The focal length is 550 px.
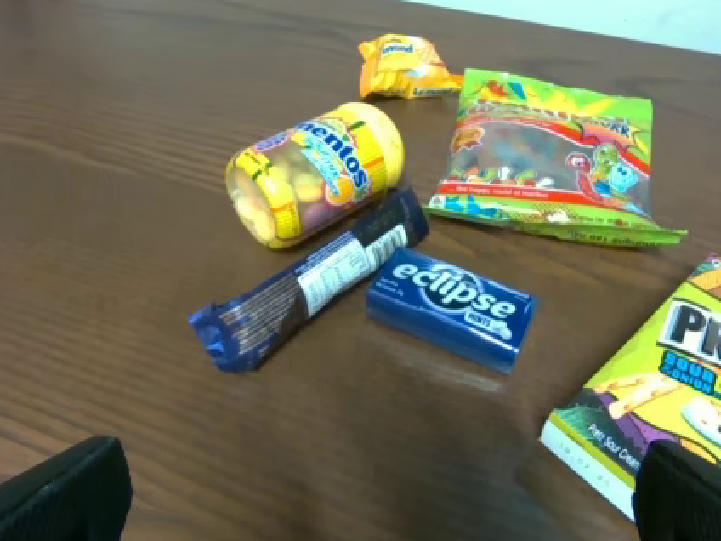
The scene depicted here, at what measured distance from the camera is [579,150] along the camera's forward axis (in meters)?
0.356

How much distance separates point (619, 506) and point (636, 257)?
158 millimetres

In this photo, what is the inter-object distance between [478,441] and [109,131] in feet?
1.071

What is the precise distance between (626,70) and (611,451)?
1.301 ft

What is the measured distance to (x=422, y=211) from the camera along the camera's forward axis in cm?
31.8

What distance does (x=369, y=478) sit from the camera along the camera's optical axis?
22.8 cm

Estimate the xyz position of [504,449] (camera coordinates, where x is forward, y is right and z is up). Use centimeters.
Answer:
(23.8, 6.3, -7.8)

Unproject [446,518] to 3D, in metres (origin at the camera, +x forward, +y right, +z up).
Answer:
(0.218, 0.034, -0.098)

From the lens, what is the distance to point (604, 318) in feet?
0.945

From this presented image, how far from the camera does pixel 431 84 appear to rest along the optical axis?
0.426 metres

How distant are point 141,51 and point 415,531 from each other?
0.445m

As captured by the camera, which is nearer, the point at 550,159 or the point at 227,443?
the point at 227,443

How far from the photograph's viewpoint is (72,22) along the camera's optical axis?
1.684ft

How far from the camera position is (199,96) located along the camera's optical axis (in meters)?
0.431

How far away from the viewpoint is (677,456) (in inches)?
3.27

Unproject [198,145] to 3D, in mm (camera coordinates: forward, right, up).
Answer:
(385, -112, 86)

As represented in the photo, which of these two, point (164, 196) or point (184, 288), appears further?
point (164, 196)

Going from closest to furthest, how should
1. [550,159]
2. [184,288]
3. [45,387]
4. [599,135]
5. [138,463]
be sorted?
[138,463] → [45,387] → [184,288] → [550,159] → [599,135]

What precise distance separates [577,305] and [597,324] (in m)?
0.015

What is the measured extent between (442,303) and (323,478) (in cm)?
9.6

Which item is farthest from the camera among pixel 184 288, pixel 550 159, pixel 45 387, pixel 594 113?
pixel 594 113

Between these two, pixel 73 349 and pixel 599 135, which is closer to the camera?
pixel 73 349

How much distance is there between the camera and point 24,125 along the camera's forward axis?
0.397 m
